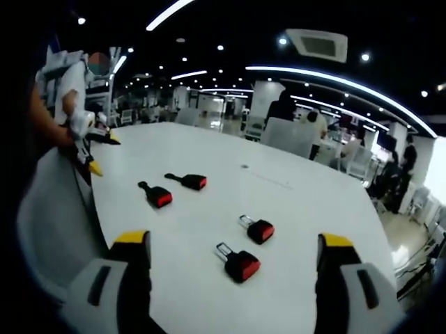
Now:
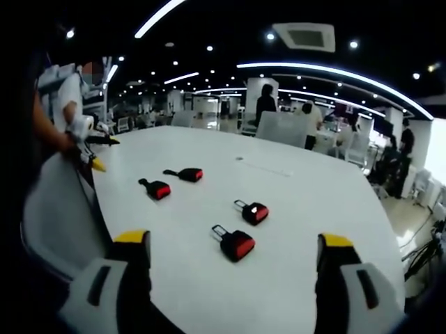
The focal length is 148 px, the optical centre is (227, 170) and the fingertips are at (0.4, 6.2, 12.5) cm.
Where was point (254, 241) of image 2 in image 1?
[260, 262]
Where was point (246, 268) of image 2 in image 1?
[250, 290]
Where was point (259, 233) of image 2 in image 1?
[264, 253]
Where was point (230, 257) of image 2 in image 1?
[234, 279]
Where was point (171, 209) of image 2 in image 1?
[172, 219]
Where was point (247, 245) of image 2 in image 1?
[253, 267]
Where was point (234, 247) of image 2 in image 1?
[240, 269]
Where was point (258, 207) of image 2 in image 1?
[264, 225]
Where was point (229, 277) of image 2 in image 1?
[233, 298]
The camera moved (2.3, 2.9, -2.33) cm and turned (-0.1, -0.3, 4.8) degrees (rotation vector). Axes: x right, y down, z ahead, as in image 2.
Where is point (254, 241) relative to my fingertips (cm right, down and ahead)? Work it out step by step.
Match in image 1: (260, 262)
Lens distortion: too large to triangulate
Depth by eye ≈ 24.3 cm
Right of the camera ≈ 4.9 cm
Down from the camera ≈ 12.9 cm
From the fingertips = (right, down, depth) − fingertips = (4.9, 12.9, 24.3) − (0.4, 6.2, 12.5) = (4.5, 6.7, 11.8) cm
Between the fingers? no
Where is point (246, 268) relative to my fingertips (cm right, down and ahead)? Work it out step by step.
Match in image 1: (250, 290)
Lens distortion: too large to triangulate
Depth by eye ≈ 20.5 cm
Right of the camera ≈ 3.1 cm
Down from the camera ≈ 16.5 cm
From the fingertips = (right, down, depth) − fingertips = (3.1, 16.5, 20.5) − (0.4, 6.2, 12.5) = (2.7, 10.3, 8.0) cm
Between the fingers? no
